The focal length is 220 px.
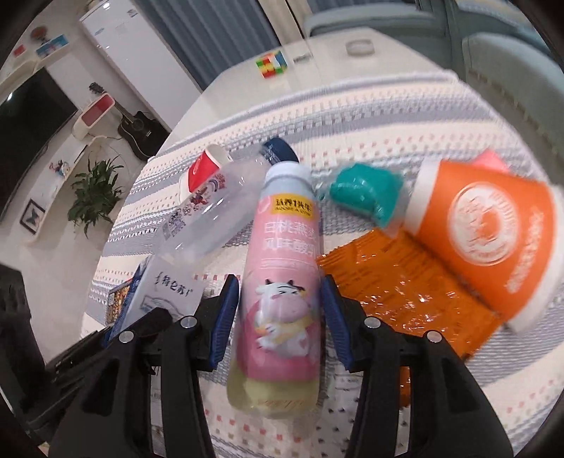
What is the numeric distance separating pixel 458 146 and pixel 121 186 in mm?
1742

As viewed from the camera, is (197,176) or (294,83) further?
(294,83)

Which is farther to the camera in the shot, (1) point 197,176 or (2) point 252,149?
(2) point 252,149

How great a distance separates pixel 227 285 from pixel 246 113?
0.35 meters

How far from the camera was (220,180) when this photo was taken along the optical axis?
0.18 m

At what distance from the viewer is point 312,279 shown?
0.12 m

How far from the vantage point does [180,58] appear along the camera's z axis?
1.45 metres

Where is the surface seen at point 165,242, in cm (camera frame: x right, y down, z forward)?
(-10.6, 1.3, 17.8)

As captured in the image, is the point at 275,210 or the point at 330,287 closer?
the point at 330,287

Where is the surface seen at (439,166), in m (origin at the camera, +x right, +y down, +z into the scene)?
(0.088, -0.035, 0.094)

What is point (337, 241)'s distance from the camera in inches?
6.29

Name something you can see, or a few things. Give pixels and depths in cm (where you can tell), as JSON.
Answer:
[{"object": "teal crumpled wrapper", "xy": [363, 194], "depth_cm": 14.3}, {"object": "pink yogurt bottle", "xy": [286, 268], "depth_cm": 11.3}, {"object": "orange plastic wrapper", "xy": [405, 292], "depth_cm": 10.6}, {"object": "orange paper cup", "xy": [494, 233]}]

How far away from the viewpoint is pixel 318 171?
0.20 metres

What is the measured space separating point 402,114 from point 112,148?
198.5cm

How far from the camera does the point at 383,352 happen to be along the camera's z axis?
5.9 centimetres

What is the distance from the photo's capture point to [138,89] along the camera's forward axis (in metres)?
1.27

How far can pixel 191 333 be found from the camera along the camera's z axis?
71mm

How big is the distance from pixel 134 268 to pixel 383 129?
0.37 metres
